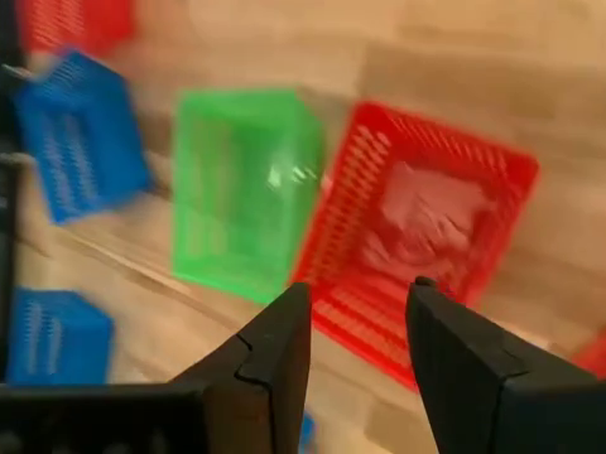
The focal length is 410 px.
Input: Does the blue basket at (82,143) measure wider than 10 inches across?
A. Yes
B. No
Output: B
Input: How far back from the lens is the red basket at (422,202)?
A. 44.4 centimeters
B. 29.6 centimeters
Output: B
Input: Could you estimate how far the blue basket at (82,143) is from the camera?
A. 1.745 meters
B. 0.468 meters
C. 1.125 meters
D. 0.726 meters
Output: B
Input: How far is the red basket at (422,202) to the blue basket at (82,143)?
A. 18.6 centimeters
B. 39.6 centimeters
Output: B
